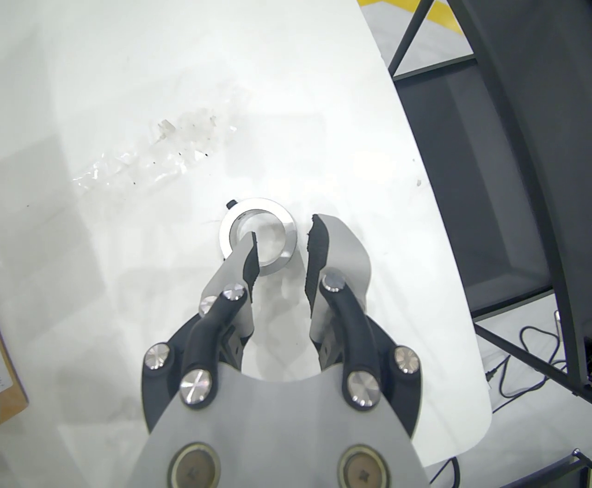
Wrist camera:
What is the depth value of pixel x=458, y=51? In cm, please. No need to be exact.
68 centimetres
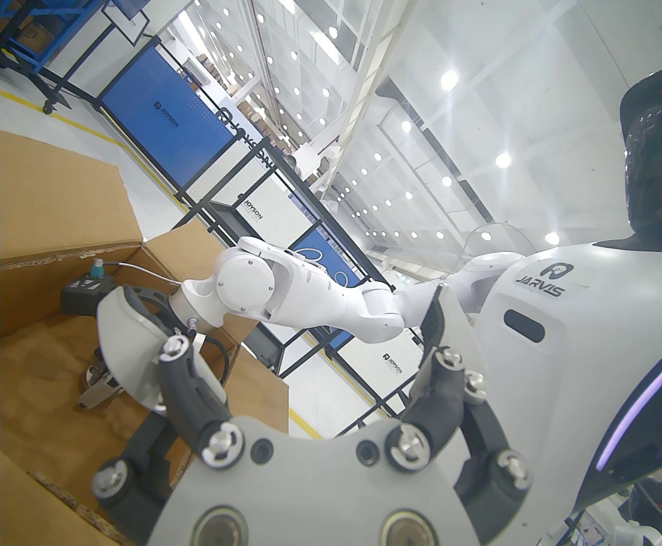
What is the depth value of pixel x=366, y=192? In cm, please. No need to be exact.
678 centimetres
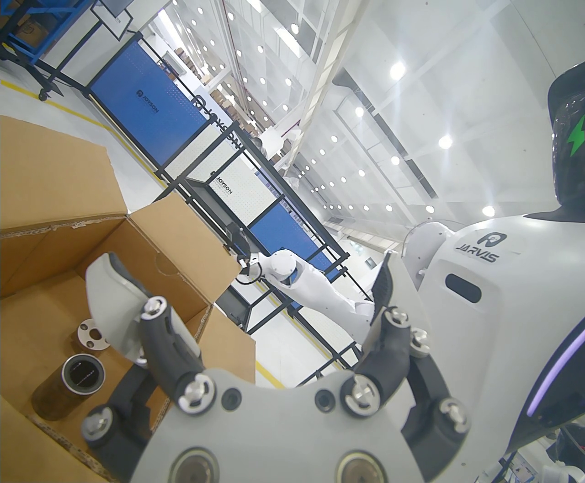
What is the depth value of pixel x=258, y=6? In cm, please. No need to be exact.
422 centimetres
